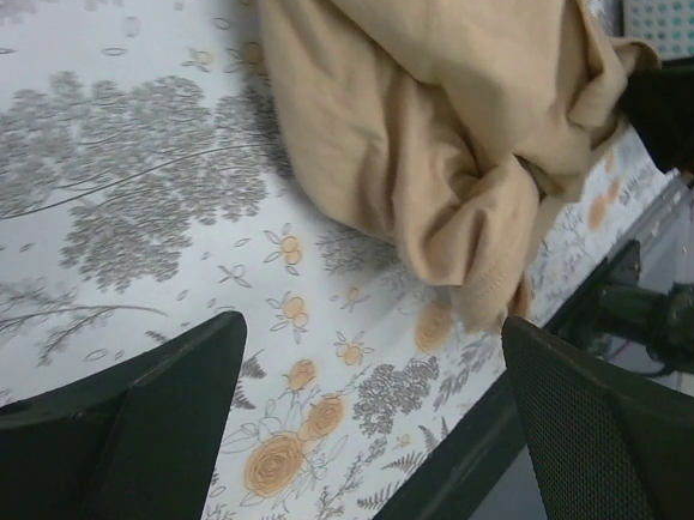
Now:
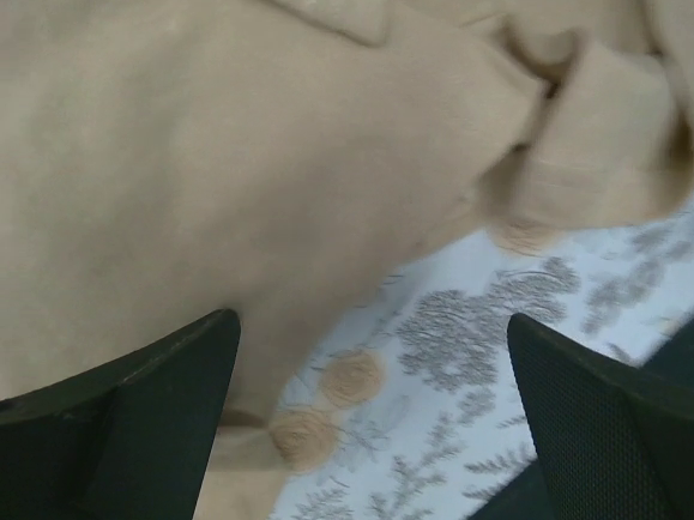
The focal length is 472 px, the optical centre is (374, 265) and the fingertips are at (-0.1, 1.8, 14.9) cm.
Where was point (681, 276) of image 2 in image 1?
[473, 380]
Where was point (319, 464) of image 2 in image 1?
[280, 488]
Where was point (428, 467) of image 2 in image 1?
[338, 499]
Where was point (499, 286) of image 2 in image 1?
[409, 368]
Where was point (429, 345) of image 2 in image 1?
[369, 399]
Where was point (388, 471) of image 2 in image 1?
[316, 500]
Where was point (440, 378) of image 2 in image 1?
[367, 424]
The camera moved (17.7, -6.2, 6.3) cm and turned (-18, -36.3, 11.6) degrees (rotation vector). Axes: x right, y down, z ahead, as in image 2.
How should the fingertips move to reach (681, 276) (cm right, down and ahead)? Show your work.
In image 1: (473, 380)
Lens distortion: small
With the camera's turn undone = (473, 380) rotated by (18, 36.3, -11.6) degrees = (910, 169)
Disparity in x = 910 - 681 = 229 px
Pixels from centre = 910 - 374 = 536 px
Depth = (focal length · move right - pixels from centre · move ahead) / disparity = (472 · 17.7 - 536 · 6.3) / 229 = (8354.4 - 3376.8) / 229 = 4977.6 / 229 = 21.7 cm
Right of the camera ≈ 14.3 cm
Down from the camera ≈ 0.5 cm
Offset = (right, down, depth) - fingertips = (14.3, 0.5, 21.7) - (-0.1, 1.8, 14.9) = (14.4, -1.3, 6.8) cm
If I closed now, would that point be between the fingertips? no
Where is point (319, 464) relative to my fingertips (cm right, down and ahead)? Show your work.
In image 1: (280, 488)
Lens distortion: small
With the camera's turn undone = (280, 488) rotated by (18, 36.3, -11.6) degrees = (624, 318)
Disparity in x = 624 - 319 = 305 px
Pixels from centre = 624 - 374 = 250 px
Depth = (focal length · move right - pixels from centre · move ahead) / disparity = (472 · 17.7 - 250 · 6.3) / 305 = (8354.4 - 1575) / 305 = 6779.4 / 305 = 22.2 cm
Right of the camera = (x - centre x) · depth / focal length = (319 - 374) · 22.2 / 472 = -2.6 cm
Down from the camera = (y - centre y) · depth / focal length = (464 - 265) · 22.2 / 472 = 9.4 cm
Offset = (right, down, depth) - fingertips = (-2.6, 9.4, 22.2) - (-0.1, 1.8, 14.9) = (-2.5, 7.6, 7.3) cm
If I closed now, would that point be between the fingertips? no
